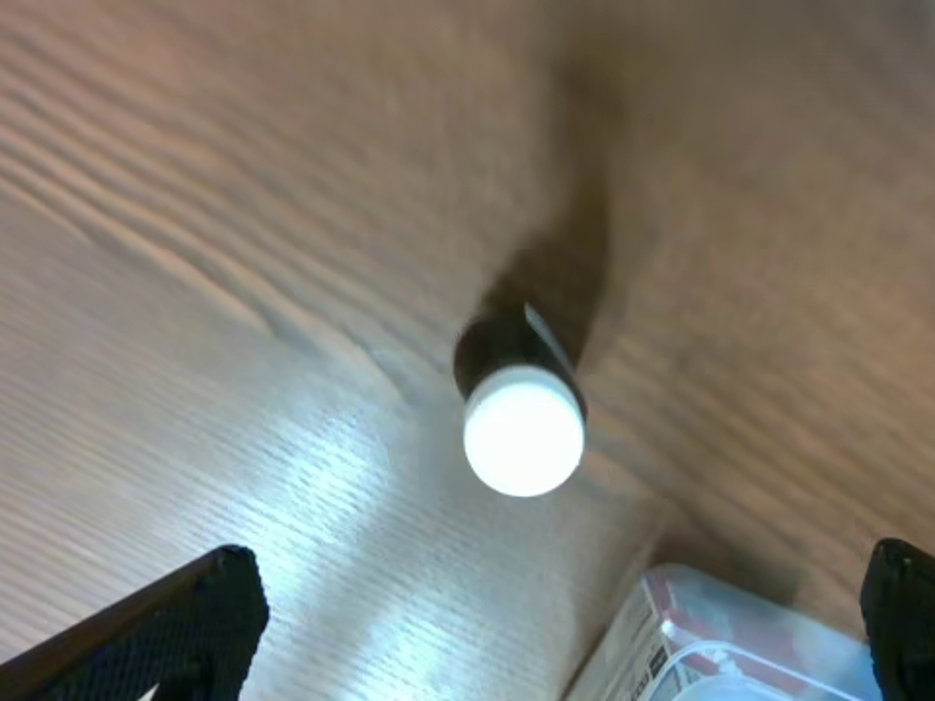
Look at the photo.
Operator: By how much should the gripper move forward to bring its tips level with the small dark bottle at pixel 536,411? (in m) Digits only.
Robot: 0.059
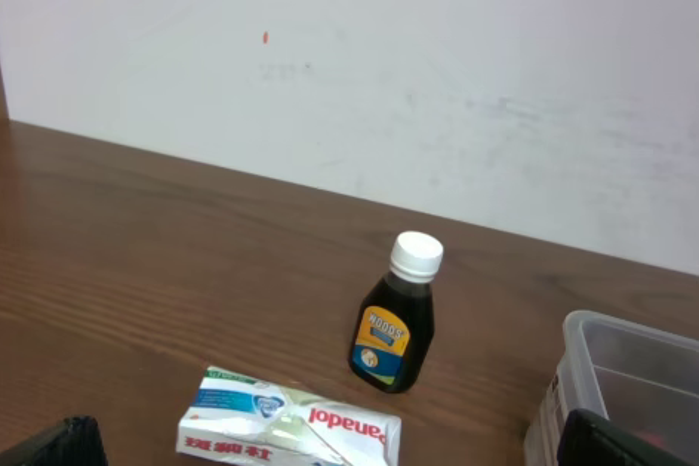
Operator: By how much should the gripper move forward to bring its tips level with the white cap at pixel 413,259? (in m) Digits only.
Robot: 0.192
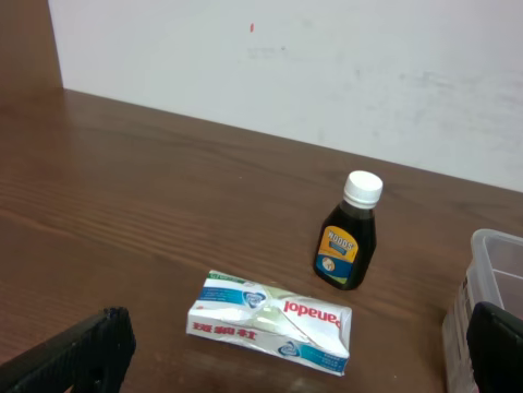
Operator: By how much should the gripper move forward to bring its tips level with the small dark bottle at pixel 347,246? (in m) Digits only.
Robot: 0.193
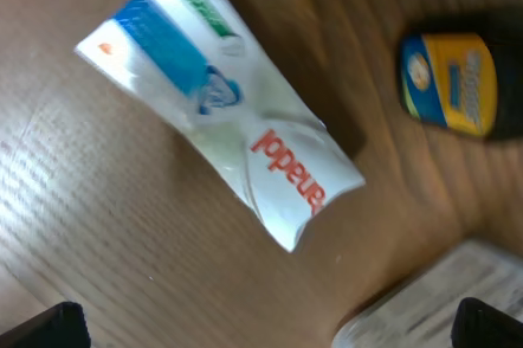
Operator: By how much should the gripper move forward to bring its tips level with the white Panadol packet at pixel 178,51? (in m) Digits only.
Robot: 0.070
